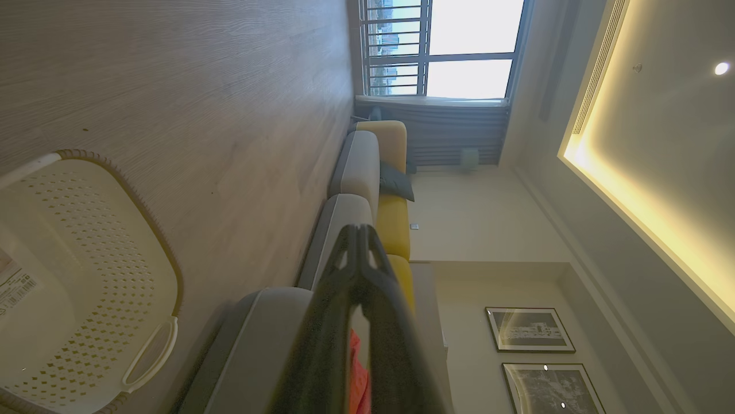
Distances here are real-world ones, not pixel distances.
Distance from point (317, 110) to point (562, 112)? approx. 11.2 ft
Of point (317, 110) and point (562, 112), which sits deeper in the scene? point (562, 112)
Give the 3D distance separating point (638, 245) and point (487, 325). approx. 5.2 ft
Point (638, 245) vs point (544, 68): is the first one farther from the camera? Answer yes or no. no
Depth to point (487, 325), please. approx. 8.9 ft
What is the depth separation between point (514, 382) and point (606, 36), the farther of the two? approx. 1.9 ft
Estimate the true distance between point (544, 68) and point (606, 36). approx. 3.6 ft
